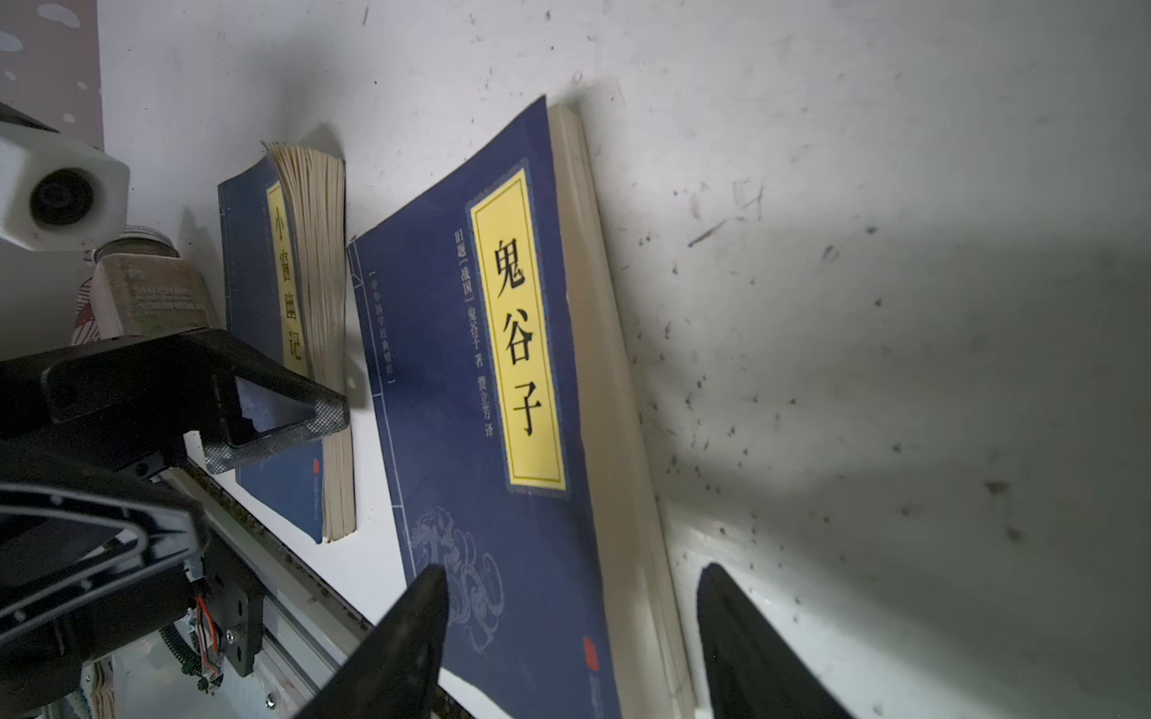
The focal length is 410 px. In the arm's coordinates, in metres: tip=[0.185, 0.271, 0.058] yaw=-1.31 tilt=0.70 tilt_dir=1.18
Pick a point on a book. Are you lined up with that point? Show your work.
Book: pixel (481, 280)
Where the gripper would land if it went straight down: (610, 543)
Gap right in the image ≈ -0.053 m
Gap up in the image ≈ 0.071 m
Image right, in the arm's axes = (cos(yaw), sin(yaw)) = (cos(-1.31), sin(-1.31)) = (0.258, -0.966)
Image up, in the arm's axes = (-sin(yaw), cos(yaw)) = (0.966, 0.258)
Move = gap right × image right + gap up × image up = -0.053 × (0.258, -0.966) + 0.071 × (0.966, 0.258) = (0.055, 0.070) m
Target = tip + move = (0.185, 0.271) + (0.055, 0.070) = (0.240, 0.341) m
Length of the move = √(0.055² + 0.070²) = 0.089 m
Lined up (within 0.02 m)? 0.089 ≥ 0.02, so no
